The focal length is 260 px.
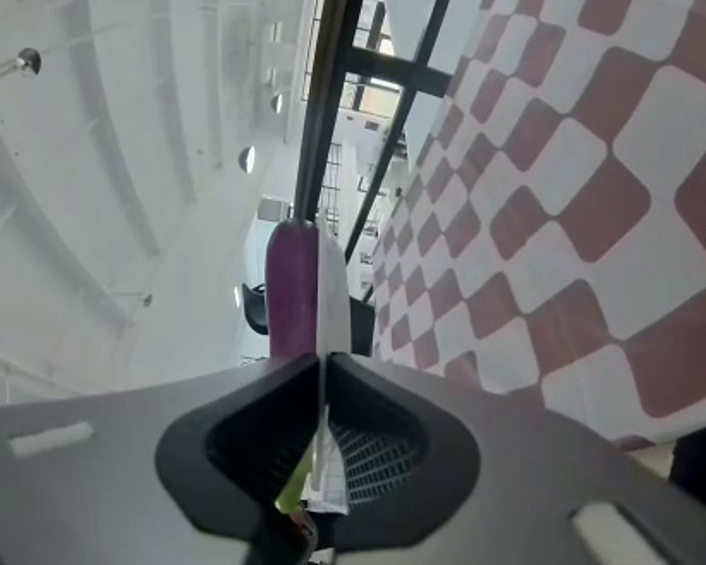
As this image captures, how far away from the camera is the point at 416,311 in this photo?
54.9 centimetres

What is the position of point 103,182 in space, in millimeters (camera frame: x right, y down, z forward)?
(-3412, -1223, 2481)

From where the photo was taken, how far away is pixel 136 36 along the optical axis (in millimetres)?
1765

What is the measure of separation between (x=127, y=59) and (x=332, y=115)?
391.3 cm

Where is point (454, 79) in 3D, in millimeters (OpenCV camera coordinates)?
(221, -406, 424)

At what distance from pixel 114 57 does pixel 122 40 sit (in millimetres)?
269

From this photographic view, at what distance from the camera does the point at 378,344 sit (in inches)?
29.26

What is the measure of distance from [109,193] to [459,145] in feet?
14.255

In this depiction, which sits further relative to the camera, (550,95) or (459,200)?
(459,200)

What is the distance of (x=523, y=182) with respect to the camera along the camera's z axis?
0.285 m

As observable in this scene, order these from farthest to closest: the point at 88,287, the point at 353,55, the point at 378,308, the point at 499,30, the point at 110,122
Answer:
the point at 88,287
the point at 110,122
the point at 378,308
the point at 353,55
the point at 499,30

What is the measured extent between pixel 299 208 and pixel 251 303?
493mm

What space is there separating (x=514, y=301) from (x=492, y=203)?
14.3 centimetres

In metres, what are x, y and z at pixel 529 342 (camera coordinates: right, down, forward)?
(0.195, 0.072, 0.267)

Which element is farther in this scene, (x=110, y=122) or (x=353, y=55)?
(x=110, y=122)

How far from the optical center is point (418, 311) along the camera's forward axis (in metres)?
0.545

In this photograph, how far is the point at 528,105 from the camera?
259mm

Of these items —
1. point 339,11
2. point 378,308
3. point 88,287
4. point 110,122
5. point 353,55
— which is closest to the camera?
point 339,11

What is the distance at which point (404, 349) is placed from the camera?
580mm

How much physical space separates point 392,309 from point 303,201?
1.490 ft

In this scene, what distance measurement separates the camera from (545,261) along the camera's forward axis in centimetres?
25.4

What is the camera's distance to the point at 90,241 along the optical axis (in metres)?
2.530

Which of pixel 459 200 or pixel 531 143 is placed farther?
pixel 459 200
